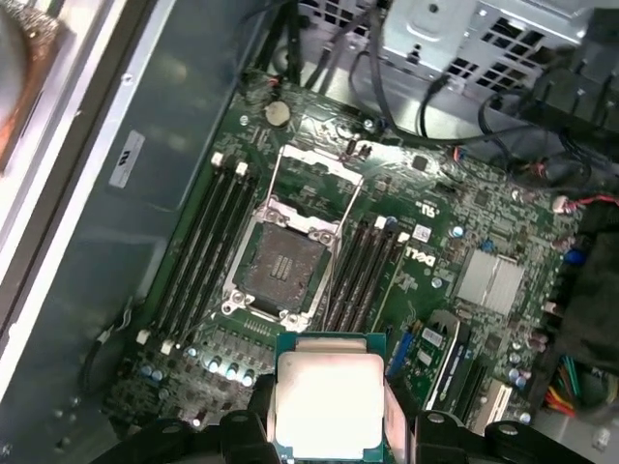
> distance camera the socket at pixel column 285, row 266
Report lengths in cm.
Estimated at 30.7 centimetres.
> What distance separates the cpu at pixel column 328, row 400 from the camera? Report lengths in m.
I'd say 0.151 metres.
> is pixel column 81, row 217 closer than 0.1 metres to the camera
No
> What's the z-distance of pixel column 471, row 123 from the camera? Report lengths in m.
The camera is 0.330 metres from pixel column 471, row 123.
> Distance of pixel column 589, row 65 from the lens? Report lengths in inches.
9.5 inches from the camera.
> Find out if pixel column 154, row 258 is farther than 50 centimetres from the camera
No
